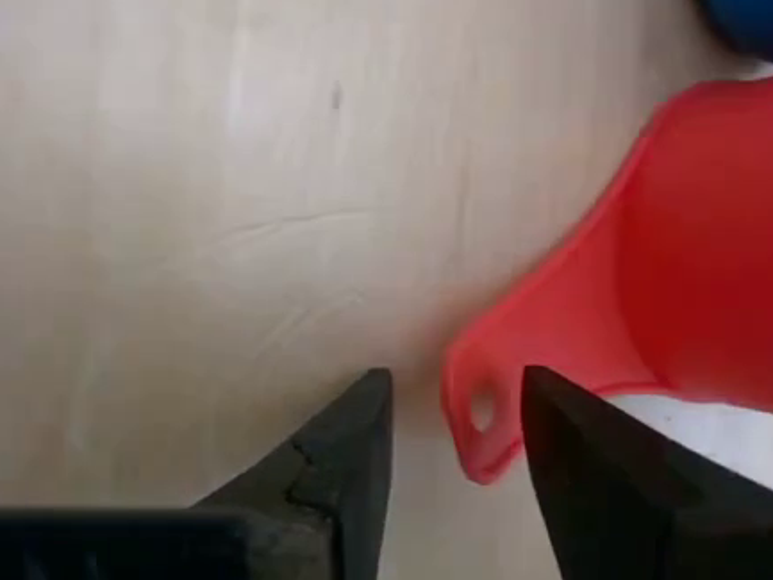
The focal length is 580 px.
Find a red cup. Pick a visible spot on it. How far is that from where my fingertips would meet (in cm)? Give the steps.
Where the fingertips would meet: pixel (455, 389), depth: about 10.9 cm
Red cup: pixel (750, 286), depth: about 11.1 cm
Forward = object depth - fingertip depth = 11.1 - 10.9 = 0.2 cm
Right of the fingertips: about 5.8 cm
Down from the fingertips: about -1.9 cm
Distance = sqrt(forward^2 + right^2 + down^2) = sqrt(0.2^2 + 5.8^2 + (-1.9)^2) = 6.1 cm
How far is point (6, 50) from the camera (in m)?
0.083
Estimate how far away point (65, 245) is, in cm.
8.8
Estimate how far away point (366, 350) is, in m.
0.114
